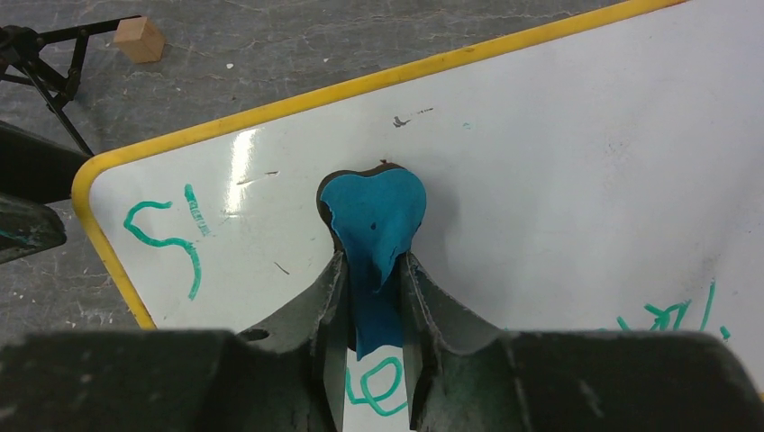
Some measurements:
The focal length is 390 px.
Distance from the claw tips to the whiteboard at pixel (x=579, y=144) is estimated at 4.2 inches.
